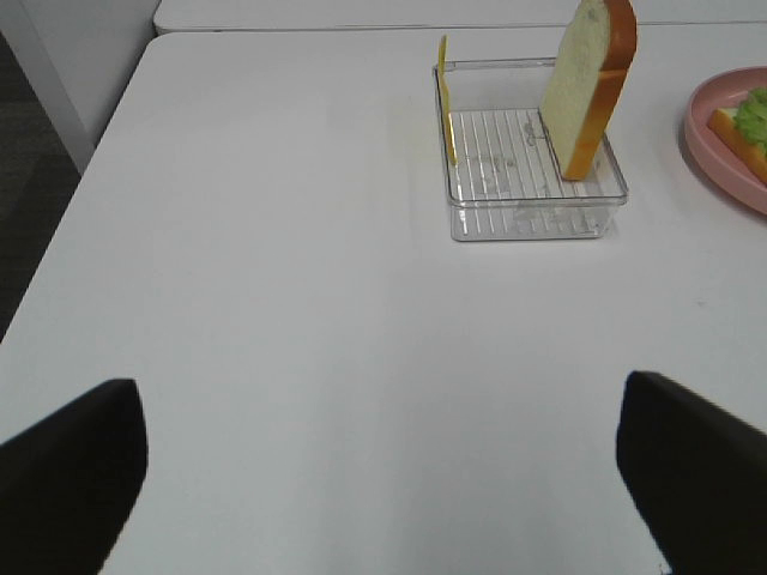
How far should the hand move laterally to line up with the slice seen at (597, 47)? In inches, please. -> 6.6 in right
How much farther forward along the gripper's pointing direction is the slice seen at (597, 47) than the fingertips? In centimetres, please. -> 37.3 cm
